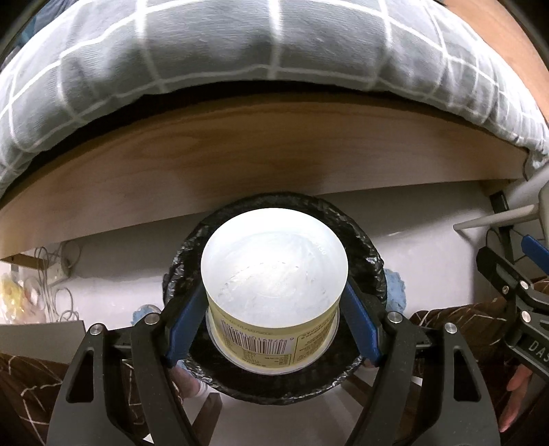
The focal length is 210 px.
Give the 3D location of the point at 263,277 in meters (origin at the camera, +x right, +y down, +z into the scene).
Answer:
(-0.004, 0.021, 0.084)

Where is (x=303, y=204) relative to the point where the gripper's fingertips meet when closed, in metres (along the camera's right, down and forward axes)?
(0.037, -0.059, 0.117)

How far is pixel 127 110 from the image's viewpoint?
0.095 m

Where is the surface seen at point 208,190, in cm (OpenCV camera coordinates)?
(-6.6, -3.6, 20.9)

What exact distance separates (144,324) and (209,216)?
182 millimetres

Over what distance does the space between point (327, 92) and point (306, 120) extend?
1.03 inches

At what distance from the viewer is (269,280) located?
0.271 ft

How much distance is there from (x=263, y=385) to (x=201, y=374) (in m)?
0.089

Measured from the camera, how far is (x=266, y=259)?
8.9cm

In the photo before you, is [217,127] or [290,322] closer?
[290,322]

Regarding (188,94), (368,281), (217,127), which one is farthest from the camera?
(368,281)

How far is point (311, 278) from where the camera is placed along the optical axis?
3.25 inches

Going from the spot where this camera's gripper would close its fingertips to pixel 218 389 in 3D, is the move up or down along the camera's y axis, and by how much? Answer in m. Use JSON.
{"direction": "down", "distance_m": 0.172}

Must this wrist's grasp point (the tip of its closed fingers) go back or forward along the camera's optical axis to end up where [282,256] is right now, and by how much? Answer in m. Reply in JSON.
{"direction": "back", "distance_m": 0.041}

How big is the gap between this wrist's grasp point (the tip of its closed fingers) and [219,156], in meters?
0.102

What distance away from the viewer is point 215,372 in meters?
0.218

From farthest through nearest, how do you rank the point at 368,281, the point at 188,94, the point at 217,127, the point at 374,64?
the point at 368,281, the point at 217,127, the point at 188,94, the point at 374,64

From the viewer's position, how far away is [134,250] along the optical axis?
0.483 meters

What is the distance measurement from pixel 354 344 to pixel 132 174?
334 mm

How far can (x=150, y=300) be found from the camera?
454 millimetres

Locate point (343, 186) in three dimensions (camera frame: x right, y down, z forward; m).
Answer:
(0.094, -0.051, 0.264)

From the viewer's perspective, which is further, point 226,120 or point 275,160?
point 275,160

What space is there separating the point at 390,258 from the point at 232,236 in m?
0.552

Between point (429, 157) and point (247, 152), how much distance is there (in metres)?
0.228

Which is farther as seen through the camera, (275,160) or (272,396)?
(272,396)

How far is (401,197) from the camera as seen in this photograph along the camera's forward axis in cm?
56.4

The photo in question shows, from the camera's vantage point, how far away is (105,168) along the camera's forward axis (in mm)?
126
